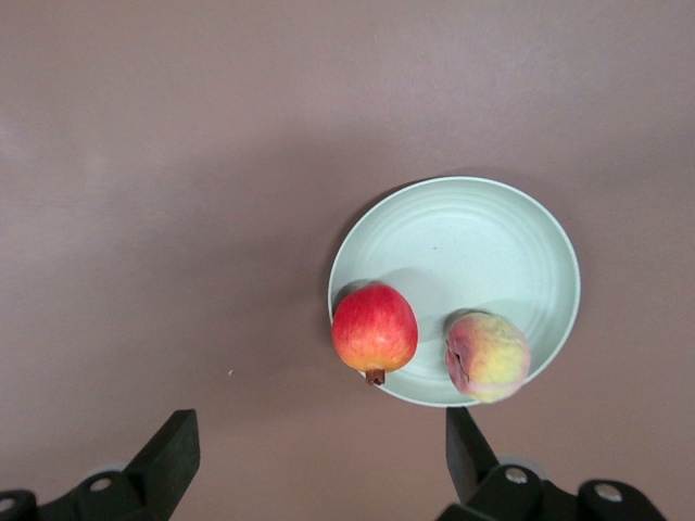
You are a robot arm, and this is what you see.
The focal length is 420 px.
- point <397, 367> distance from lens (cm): 36.2
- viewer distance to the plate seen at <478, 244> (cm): 38.3
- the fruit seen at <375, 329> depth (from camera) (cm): 34.9
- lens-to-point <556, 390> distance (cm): 42.6
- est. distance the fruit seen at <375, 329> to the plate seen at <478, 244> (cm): 12.5
